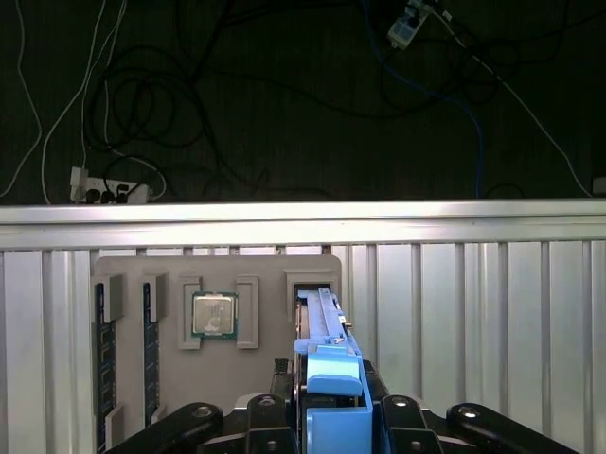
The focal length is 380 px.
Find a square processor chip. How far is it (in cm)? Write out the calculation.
Location: (214, 314)
Endpoints: (191, 314), (235, 315)
Size in the image = √((235 - 191)² + (315 - 314)²) = 44 px
True size ≈ 3.6 cm
Depth = focal length · true size / size in the image = 380 · 3.6 / 44 = 31.1 cm
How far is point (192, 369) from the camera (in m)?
0.31
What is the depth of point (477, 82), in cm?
117.8
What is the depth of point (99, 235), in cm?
31.6
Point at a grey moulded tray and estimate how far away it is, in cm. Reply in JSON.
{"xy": [265, 274], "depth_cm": 31.4}
